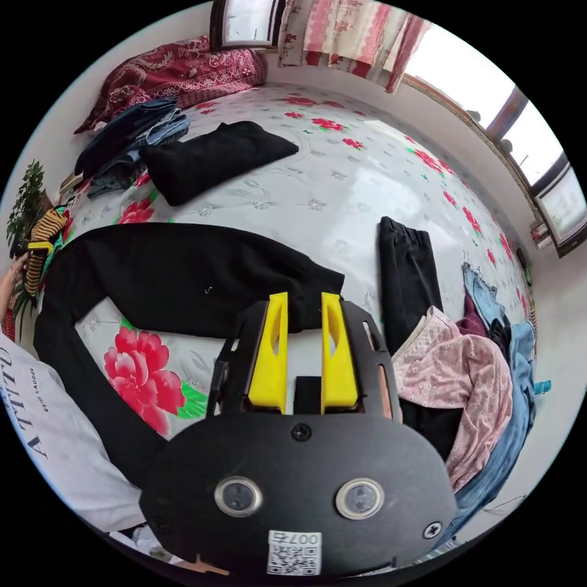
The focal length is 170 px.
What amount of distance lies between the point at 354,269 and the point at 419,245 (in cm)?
18.9

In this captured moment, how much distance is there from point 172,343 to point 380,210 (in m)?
0.503

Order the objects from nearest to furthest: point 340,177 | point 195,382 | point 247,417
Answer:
point 247,417, point 195,382, point 340,177

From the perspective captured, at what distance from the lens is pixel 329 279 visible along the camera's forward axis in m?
0.274

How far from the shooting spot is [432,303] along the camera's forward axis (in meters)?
0.295

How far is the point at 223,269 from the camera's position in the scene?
25.7 cm

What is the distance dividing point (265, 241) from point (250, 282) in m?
0.072

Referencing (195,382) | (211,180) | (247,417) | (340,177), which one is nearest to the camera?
(247,417)

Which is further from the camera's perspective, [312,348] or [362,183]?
[362,183]

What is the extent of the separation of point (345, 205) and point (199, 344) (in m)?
0.392

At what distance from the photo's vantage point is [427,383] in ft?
0.755

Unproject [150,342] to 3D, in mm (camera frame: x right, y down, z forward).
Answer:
(-242, 70, 223)

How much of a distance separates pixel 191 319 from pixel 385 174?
62.3cm

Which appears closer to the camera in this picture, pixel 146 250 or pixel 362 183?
pixel 146 250

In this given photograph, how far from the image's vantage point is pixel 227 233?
0.887 ft

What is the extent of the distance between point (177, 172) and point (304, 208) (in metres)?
0.260

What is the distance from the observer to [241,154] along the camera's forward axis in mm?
288

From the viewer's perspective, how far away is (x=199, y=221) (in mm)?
288

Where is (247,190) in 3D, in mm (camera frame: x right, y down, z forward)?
(-102, -237, 318)

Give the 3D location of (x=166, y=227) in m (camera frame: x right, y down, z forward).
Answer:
(-0.254, -0.145, 0.267)

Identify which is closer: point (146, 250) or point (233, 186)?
point (146, 250)

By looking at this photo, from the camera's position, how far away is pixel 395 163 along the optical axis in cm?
43.3

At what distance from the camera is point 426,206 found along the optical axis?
39.0cm
